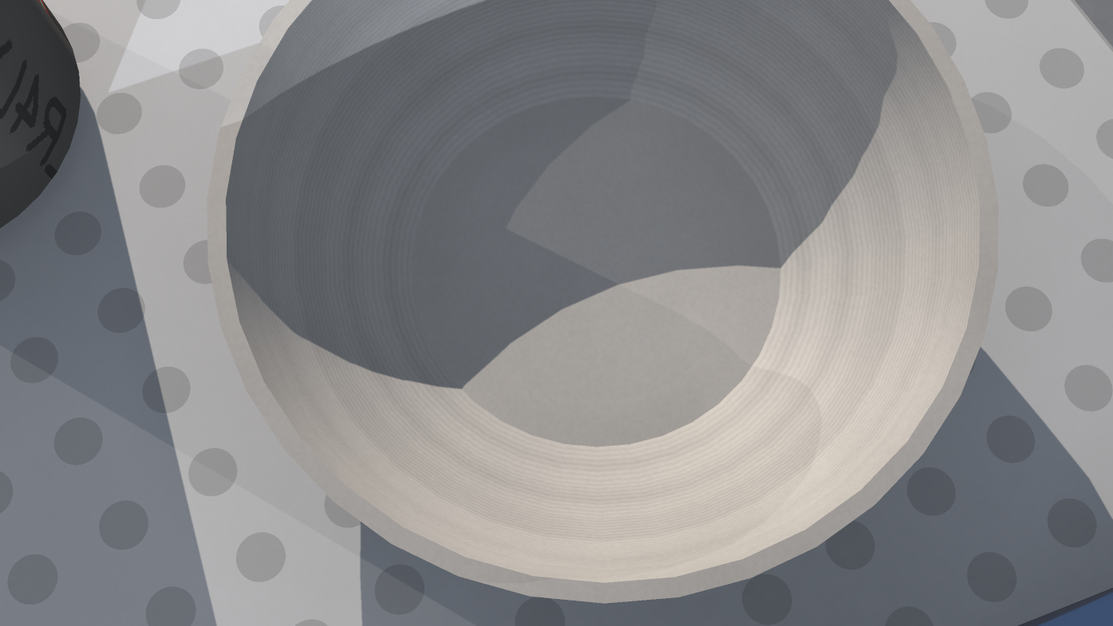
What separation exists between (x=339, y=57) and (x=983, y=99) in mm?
123

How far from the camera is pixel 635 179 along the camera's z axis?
26.0cm

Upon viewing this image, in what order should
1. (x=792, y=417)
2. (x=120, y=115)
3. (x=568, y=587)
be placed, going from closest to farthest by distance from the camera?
(x=568, y=587)
(x=792, y=417)
(x=120, y=115)

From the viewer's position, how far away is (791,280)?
253mm

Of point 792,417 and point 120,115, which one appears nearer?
point 792,417

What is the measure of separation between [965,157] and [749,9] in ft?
0.164

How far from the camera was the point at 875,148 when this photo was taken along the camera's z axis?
0.802 feet

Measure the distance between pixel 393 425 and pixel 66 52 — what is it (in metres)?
0.095

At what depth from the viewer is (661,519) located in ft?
0.750

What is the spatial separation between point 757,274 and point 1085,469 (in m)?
0.068

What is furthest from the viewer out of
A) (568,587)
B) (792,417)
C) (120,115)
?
(120,115)

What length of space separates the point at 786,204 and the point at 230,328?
0.339 feet

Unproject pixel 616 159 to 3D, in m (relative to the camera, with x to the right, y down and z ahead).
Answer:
(0.011, -0.029, 0.261)

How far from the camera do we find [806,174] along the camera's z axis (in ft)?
0.834

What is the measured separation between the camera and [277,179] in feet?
0.774

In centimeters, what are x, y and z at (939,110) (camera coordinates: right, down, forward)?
(6.4, -3.4, 23.2)

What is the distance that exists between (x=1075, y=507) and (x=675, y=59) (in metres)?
0.108

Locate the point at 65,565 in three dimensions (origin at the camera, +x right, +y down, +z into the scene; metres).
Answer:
(-0.086, 0.044, 0.243)

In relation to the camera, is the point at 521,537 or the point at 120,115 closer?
the point at 521,537

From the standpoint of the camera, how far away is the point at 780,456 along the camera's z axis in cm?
23.3

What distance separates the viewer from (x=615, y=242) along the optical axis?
0.256 metres

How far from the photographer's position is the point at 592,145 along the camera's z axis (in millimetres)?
261
